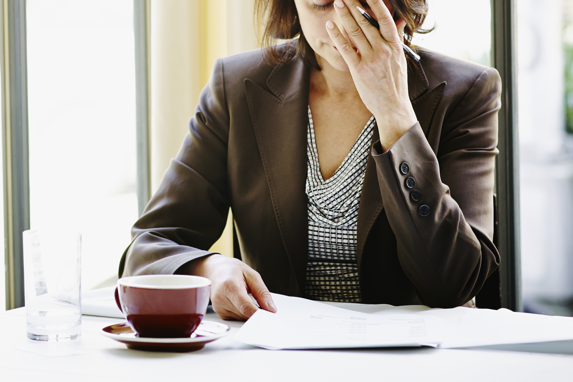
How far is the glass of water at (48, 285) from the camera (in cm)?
233.6
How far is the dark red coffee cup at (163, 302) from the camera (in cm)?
232.1
